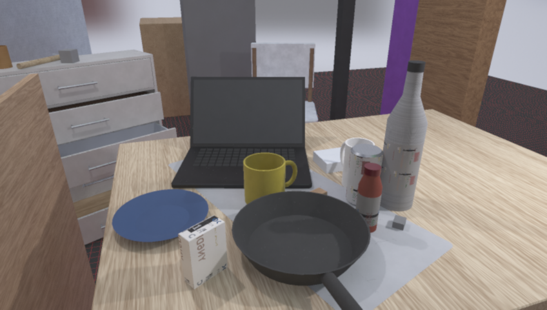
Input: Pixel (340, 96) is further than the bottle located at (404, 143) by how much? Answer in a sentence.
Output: How much farther pixel (340, 96) is than the bottle located at (404, 143) from the camera: 190.6 centimeters.
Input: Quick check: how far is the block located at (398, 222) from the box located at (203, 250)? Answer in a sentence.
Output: The distance of the block located at (398, 222) from the box located at (203, 250) is about 37.8 centimeters.
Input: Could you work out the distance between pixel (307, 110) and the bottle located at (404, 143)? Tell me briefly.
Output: Straight-line distance, pixel (307, 110) to the bottle located at (404, 143): 165.0 centimeters.
